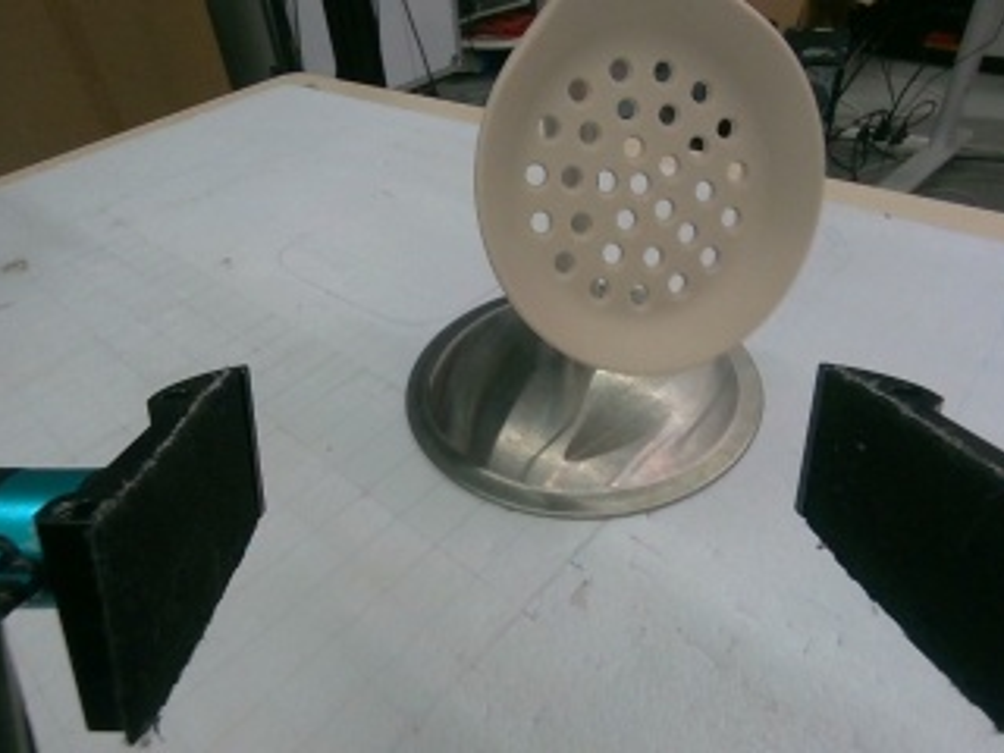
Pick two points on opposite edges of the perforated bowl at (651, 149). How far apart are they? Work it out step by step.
Actual size: about 10.2 cm
Edge pixels: (478, 186), (820, 186)
Size in pixels = 820 - 478 = 342 px
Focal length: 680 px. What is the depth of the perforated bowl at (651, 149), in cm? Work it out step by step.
Depth = focal length * actual size / size in pixels = 680 * 10.2 / 342 = 20.3 cm
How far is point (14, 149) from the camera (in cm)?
169.6
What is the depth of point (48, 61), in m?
1.637
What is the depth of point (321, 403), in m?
0.302
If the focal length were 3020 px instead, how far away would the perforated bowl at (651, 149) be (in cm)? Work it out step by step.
Depth = focal length * actual size / size in pixels = 3020 * 10.2 / 342 = 90.1 cm
